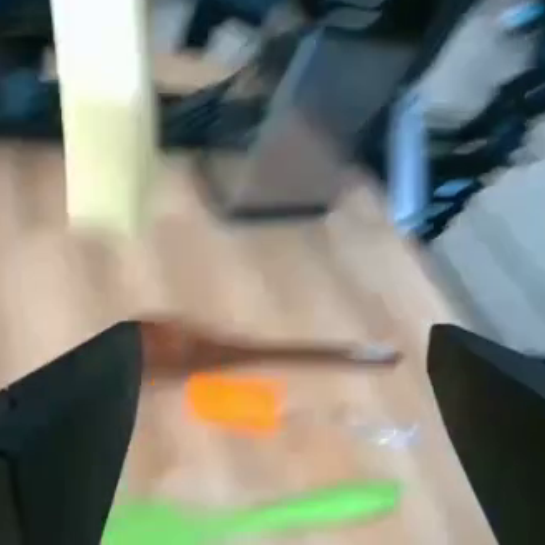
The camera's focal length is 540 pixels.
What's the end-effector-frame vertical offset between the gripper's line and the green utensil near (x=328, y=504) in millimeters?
Down by 196 millimetres

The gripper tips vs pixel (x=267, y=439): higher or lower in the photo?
Higher

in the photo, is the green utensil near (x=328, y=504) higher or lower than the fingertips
Lower

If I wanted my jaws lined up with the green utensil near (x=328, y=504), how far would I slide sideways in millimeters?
Right by 42 millimetres

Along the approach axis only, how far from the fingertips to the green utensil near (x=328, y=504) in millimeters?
152 millimetres

